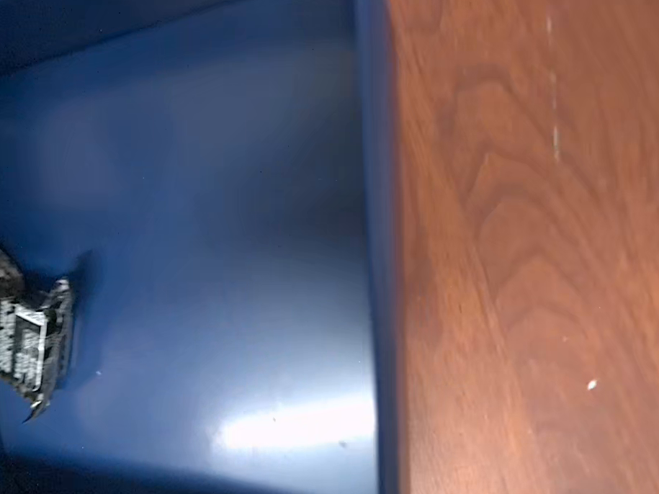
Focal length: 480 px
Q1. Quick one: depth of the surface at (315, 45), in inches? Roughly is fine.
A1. 7 in

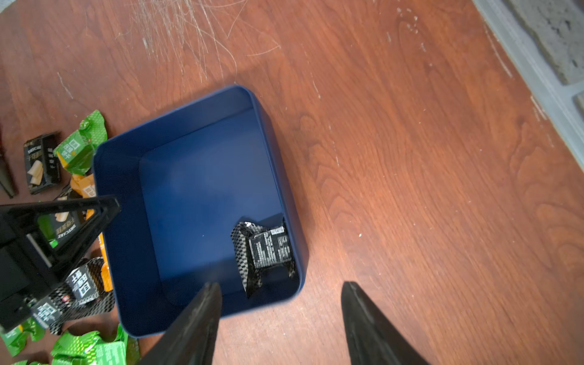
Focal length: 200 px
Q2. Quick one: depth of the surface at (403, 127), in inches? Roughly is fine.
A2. 9 in

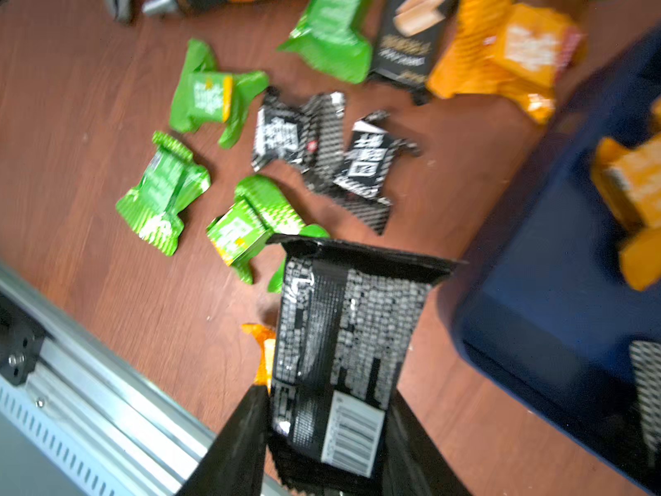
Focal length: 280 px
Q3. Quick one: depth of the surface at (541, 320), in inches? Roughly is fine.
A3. 7 in

